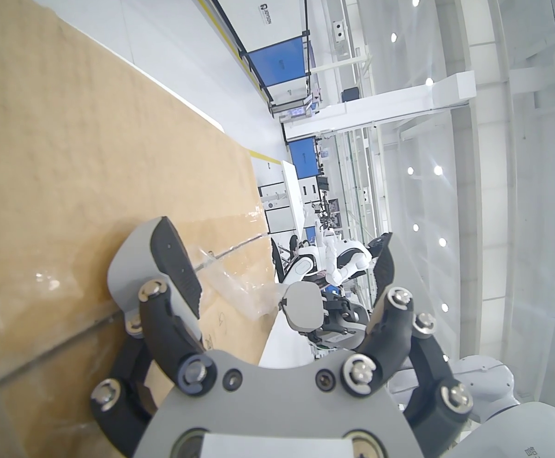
The distance from the camera to the spot at pixel x=212, y=2 is 244.5 cm.
The distance from the camera to the spot at pixel x=261, y=114 is 434.7 cm.
Measured in 3D, the distance from the spot at pixel x=261, y=114 to the spot at pixel x=205, y=57 is 229.1 cm.
The camera's distance to the spot at pixel x=205, y=57 comes out to 216.2 cm.
The estimated distance from the spot at pixel x=92, y=73 to the spot at pixel x=212, y=2 is 362.3 cm.
The range from the camera to the spot at pixel x=507, y=373 is 42.8 cm.
